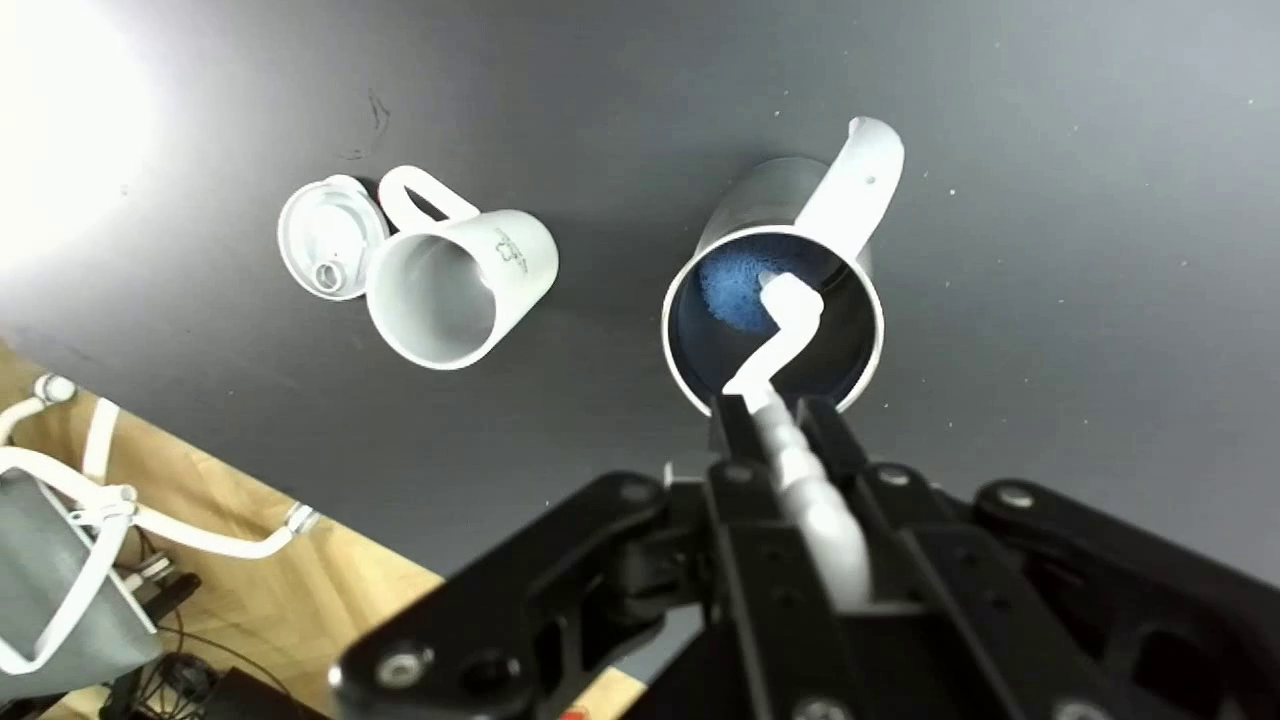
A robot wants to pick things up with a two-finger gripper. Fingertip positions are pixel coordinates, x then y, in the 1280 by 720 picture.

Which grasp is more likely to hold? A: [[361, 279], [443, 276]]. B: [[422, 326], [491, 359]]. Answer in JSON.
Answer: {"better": "A", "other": "finger_hits_object"}

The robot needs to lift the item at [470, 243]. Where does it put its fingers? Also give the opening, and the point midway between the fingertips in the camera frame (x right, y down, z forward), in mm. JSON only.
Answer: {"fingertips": [[406, 225], [522, 321]], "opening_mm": 90, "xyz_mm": [-109, -55, 447]}

